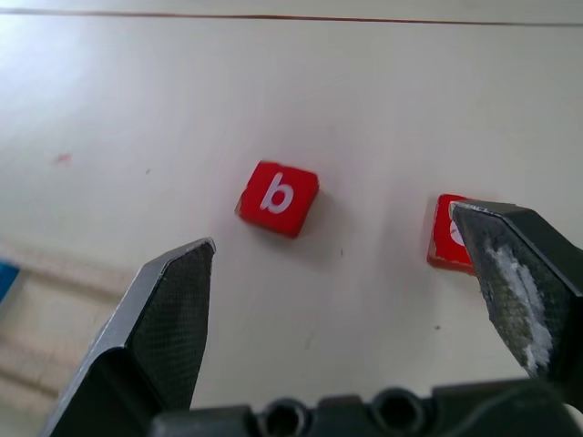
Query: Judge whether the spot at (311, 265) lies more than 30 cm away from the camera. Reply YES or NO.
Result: NO
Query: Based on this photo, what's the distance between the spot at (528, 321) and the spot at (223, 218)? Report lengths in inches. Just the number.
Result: 4.9
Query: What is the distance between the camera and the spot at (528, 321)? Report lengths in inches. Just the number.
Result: 2.7
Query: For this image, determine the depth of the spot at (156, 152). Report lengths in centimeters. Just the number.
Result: 19.2
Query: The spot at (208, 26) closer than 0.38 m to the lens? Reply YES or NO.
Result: YES
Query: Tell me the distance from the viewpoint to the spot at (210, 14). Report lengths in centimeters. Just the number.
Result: 23.7
